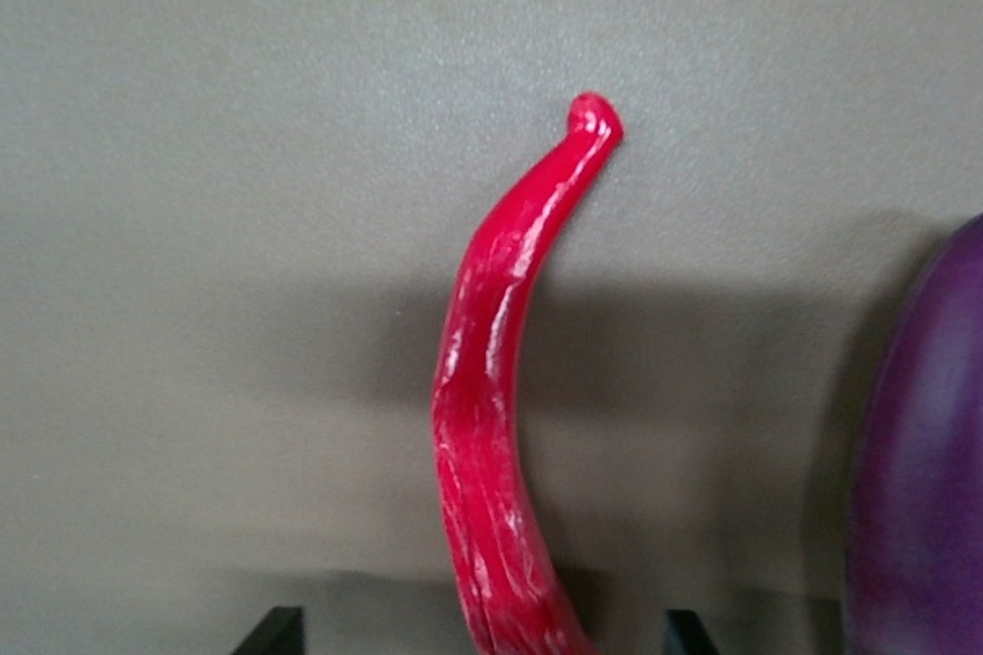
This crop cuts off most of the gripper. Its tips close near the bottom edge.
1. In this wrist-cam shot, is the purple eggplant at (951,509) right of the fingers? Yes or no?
yes
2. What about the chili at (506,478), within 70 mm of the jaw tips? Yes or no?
yes
